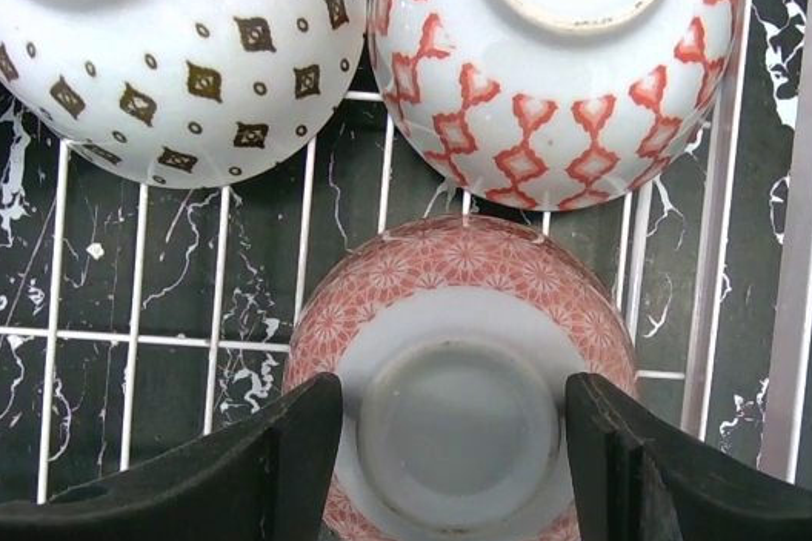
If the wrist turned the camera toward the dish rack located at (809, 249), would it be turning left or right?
right

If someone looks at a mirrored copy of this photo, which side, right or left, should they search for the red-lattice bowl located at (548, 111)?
left

